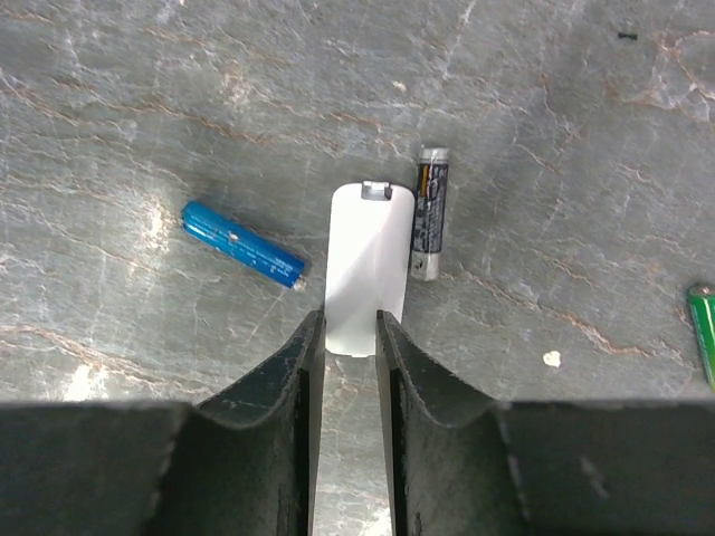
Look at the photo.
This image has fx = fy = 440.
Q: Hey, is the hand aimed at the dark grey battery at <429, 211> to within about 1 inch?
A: No
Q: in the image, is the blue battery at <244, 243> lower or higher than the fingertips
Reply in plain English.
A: In the image, the blue battery at <244, 243> appears higher than the fingertips.
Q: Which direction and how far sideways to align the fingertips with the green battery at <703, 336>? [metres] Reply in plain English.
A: The left/right gap between the gripper fingers and the green battery at <703, 336> measures 0.127 metres right.
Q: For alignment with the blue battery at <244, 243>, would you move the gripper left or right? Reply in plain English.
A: The lateral correction needed for the blue battery at <244, 243> is to the left.
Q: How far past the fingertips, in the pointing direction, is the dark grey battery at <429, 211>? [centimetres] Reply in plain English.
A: Only counting the approach direction, the dark grey battery at <429, 211> is forward of the fingertip plane by 2.5 centimetres.
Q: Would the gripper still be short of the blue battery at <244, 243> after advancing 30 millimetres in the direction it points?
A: No
